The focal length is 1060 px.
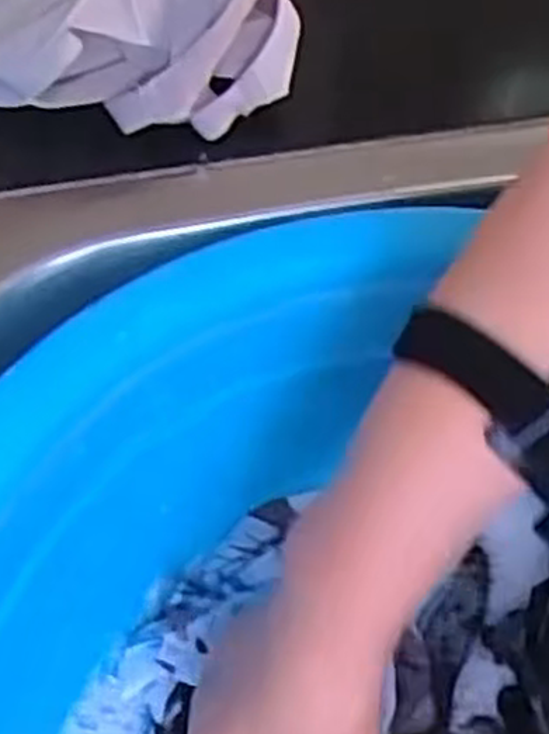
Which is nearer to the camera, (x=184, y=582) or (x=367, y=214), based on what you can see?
(x=367, y=214)

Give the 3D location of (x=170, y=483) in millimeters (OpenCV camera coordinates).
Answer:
(-47, 51, 478)

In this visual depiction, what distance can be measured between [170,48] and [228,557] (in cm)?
24.4

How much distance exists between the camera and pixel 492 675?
49.0cm

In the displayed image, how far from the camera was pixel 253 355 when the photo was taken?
1.482 ft

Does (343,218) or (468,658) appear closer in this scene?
(343,218)

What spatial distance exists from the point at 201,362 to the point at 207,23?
0.142 metres

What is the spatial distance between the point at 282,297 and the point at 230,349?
31mm

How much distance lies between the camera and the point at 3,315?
16.70 inches

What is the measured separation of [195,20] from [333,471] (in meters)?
0.226

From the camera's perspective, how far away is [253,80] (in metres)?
0.454

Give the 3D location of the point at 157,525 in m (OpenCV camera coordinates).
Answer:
(-0.054, 0.072, 0.492)

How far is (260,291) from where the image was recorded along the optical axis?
0.431 m

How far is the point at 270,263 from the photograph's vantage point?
0.430 meters

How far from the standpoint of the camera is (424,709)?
0.506 m

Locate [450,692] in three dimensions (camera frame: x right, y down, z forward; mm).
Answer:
(77, 143, 489)

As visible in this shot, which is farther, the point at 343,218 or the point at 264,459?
the point at 264,459

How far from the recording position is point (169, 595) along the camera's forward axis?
20.19 inches

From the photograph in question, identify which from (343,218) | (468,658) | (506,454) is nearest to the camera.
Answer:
(506,454)

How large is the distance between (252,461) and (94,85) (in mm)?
186

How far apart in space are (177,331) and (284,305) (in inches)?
1.88

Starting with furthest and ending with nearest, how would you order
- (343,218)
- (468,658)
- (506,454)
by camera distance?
(468,658)
(343,218)
(506,454)

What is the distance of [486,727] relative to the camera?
480mm
